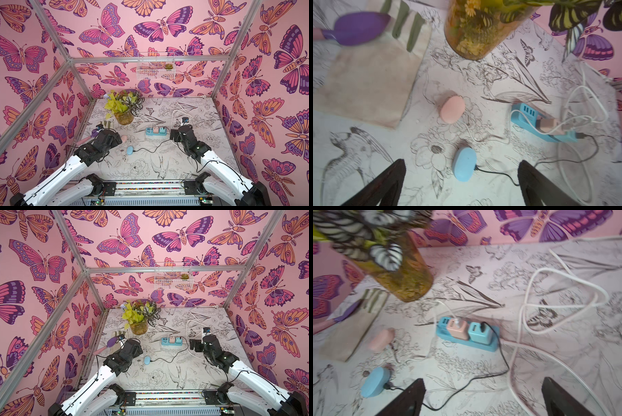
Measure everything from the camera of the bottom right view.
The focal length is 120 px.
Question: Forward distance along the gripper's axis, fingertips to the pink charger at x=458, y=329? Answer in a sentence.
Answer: In the pointing direction, the distance still to close between the jaws and the pink charger at x=458, y=329 is 143 millimetres.

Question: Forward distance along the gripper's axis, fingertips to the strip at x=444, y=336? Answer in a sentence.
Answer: In the pointing direction, the distance still to close between the jaws and the strip at x=444, y=336 is 180 millimetres.

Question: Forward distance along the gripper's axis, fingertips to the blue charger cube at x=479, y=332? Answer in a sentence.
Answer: In the pointing direction, the distance still to close between the jaws and the blue charger cube at x=479, y=332 is 131 millimetres.

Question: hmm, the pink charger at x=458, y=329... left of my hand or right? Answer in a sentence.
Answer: To line up with the pink charger at x=458, y=329, the gripper must shift left.

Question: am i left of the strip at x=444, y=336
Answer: No.

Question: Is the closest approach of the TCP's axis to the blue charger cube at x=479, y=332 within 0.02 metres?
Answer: No.

